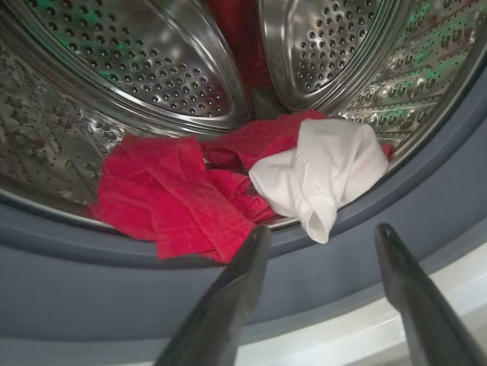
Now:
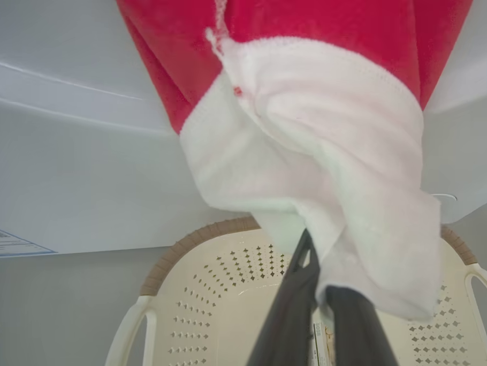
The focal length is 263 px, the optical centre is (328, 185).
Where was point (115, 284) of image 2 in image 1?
out of view
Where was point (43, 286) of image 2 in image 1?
out of view
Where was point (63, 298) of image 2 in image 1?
out of view
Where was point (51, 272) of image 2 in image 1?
out of view
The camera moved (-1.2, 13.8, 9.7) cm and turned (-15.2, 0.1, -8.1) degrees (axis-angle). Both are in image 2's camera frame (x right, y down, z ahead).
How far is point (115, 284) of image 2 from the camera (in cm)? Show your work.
Match in image 1: out of view, so can't triangulate
Depth by eye ≈ 32.4 cm
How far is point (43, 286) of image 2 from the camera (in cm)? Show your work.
Match in image 1: out of view, so can't triangulate
Depth by eye ≈ 30.8 cm
